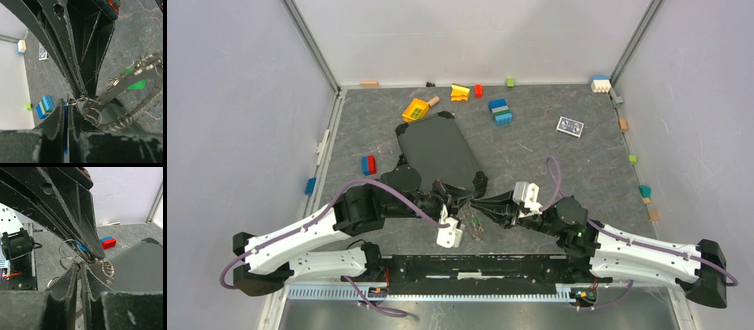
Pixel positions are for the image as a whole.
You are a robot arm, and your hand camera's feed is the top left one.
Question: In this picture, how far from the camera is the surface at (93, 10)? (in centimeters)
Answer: approximately 13.5 cm

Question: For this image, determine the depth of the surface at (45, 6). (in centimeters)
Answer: approximately 10.8 cm

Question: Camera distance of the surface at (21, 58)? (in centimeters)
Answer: approximately 91.9 cm

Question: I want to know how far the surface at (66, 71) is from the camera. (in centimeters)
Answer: approximately 13.1 cm

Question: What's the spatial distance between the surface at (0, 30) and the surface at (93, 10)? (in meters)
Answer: approximately 0.873 m

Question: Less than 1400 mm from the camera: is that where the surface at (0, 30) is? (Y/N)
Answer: Y

